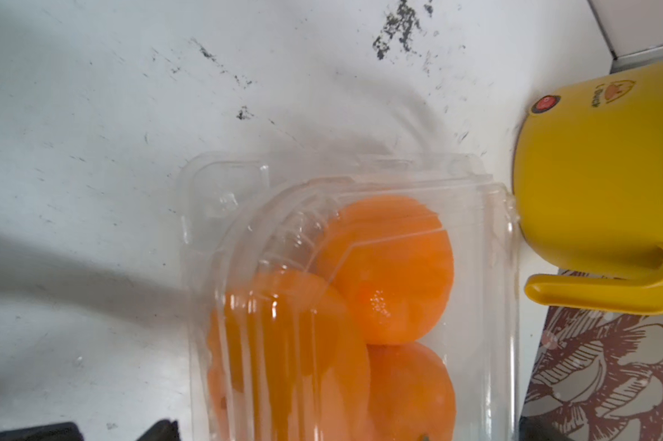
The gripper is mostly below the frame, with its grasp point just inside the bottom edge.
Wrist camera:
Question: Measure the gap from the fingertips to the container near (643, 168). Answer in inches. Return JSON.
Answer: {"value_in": 9.9}

